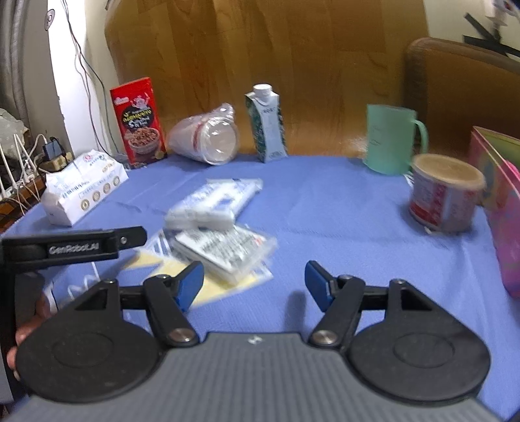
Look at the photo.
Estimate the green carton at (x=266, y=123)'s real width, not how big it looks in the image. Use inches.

Maybe 2.1 in.

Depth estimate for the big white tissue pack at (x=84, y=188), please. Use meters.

It's about 0.304 m away.

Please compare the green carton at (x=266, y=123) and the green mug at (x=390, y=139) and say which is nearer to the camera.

That would be the green mug.

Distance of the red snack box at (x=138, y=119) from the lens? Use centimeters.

Roughly 42.7 cm.

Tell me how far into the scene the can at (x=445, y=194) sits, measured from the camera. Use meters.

0.162 m from the camera.

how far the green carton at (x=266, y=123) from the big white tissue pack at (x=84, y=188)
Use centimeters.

30.3 cm

